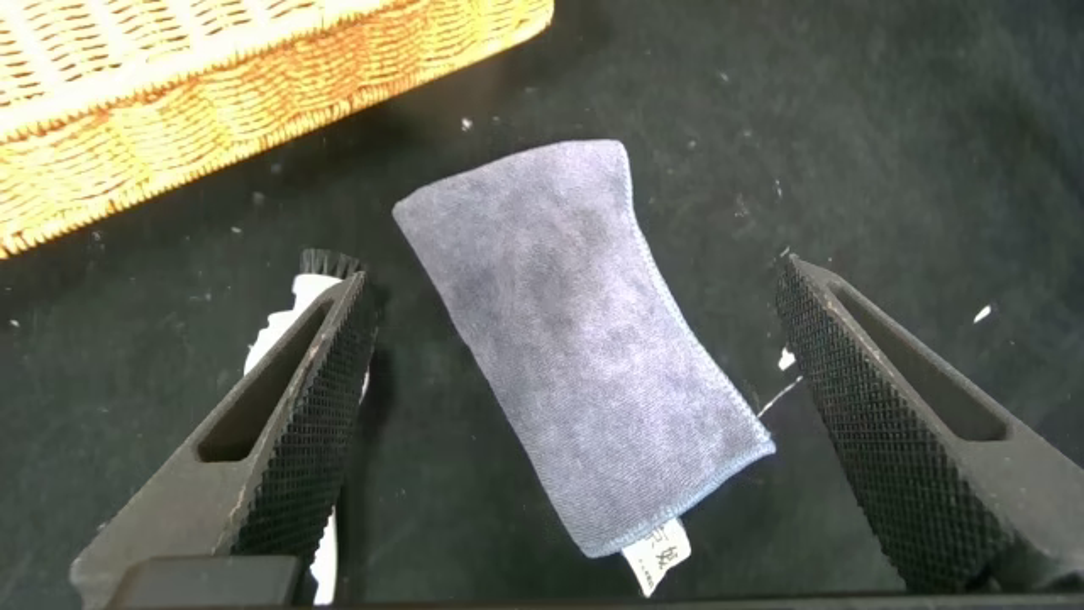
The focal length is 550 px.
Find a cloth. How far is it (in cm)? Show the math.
Position in the image: (637, 429)
Opposite edges: (497, 162), (688, 507)
Apparent span = √((688 − 497)² + (507 − 162)²) = 394 px
Real span ≈ 16.6 cm
Depth = focal length × real span ÷ apparent span = 550 × 16.6 ÷ 394 = 23.2 cm
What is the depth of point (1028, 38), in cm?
39.6
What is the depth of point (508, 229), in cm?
23.1
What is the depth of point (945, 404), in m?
0.08
